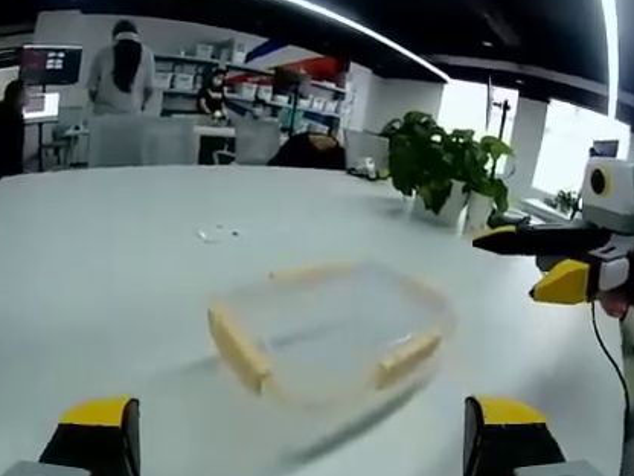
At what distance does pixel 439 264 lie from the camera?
0.541 m

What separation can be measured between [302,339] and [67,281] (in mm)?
269

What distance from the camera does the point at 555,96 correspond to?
4.096 metres

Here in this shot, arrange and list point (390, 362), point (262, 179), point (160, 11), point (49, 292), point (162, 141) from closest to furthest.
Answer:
point (390, 362) < point (49, 292) < point (262, 179) < point (162, 141) < point (160, 11)

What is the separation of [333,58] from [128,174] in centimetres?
597.5

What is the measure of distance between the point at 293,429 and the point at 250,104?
5479mm

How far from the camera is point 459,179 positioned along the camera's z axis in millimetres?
768

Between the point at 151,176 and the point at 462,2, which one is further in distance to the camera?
the point at 462,2

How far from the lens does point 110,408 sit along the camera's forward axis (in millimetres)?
79

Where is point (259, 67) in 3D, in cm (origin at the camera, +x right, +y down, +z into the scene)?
(-102.0, -305.8, 517.9)

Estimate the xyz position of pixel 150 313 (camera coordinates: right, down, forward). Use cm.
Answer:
(-15.8, 7.0, 27.2)

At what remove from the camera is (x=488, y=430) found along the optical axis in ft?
0.242

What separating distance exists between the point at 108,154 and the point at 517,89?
614.3 cm

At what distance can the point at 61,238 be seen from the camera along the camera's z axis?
0.361 metres

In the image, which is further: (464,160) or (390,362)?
(464,160)

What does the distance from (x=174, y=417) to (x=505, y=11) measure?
15.415 feet

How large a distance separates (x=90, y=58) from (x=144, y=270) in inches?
201.43

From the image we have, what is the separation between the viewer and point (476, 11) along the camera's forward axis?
309.6cm

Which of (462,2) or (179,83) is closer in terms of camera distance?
(462,2)

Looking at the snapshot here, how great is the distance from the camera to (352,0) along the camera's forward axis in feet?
12.017

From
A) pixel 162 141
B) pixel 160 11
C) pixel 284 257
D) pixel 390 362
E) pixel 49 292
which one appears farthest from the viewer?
pixel 160 11

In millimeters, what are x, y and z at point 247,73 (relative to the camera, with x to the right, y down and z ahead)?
(-1228, -2924, 5145)

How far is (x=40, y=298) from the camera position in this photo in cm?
23.8
